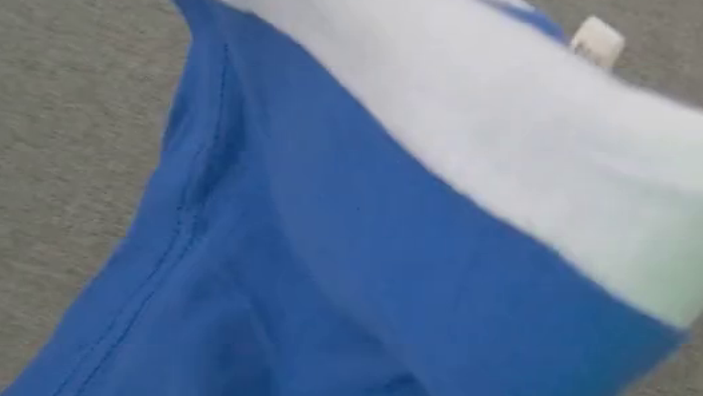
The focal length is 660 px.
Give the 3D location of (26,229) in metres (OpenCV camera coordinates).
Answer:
(-0.094, 0.011, 0.220)

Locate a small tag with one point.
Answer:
[599,39]

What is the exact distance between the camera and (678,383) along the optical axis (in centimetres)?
18.2

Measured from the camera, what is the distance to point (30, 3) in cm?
24.5

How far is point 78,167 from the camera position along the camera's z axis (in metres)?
0.22

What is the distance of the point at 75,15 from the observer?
9.55 inches

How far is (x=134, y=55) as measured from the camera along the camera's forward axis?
23.5 cm

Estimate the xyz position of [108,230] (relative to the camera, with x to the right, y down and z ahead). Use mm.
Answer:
(-70, 11, 217)

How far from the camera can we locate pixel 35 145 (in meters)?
0.23

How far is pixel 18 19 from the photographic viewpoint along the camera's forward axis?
9.59 inches

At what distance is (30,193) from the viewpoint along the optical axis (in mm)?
223
